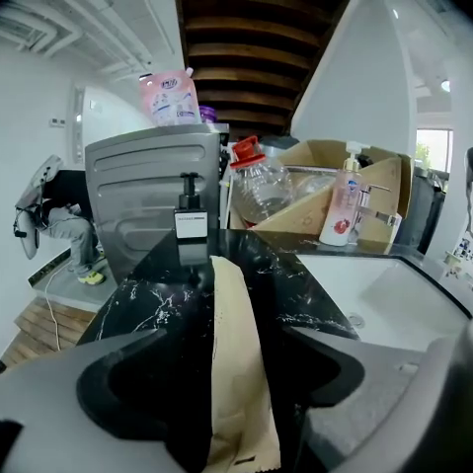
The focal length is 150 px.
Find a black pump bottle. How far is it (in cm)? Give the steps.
Position in the image: (191, 219)
Edges: (190, 172), (190, 238)
Span in the image = 238 - 172 = 66 px
Real span ≈ 13.8 cm
Depth = focal length × real span / span in the image = 150 × 13.8 / 66 = 31.4 cm
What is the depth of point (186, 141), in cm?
38.1
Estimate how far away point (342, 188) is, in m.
0.292
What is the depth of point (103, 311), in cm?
12.8
